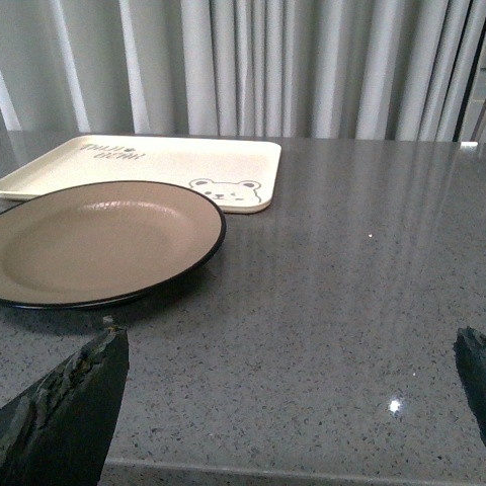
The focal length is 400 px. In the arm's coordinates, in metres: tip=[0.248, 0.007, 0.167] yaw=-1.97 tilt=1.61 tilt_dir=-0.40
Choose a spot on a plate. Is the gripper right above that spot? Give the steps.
Plate: pixel (93, 245)
Where the gripper would land: below the image
Gap right in the image ≈ -0.162 m
Gap up in the image ≈ 0.266 m
Image right, in the arm's axes = (cos(yaw), sin(yaw)) = (cos(-1.97), sin(-1.97)) = (-0.389, -0.921)
Image up, in the arm's axes = (-sin(yaw), cos(yaw)) = (0.921, -0.389)
Move = gap right × image right + gap up × image up = -0.162 × (-0.389, -0.921) + 0.266 × (0.921, -0.389) = (0.308, 0.046) m
Goal = tip + move = (0.248, 0.007) + (0.308, 0.046) = (0.556, 0.053) m
Length of the move = √(0.308² + 0.046²) = 0.311 m
Lined up (within 0.02 m)? 0.311 ≥ 0.02, so no
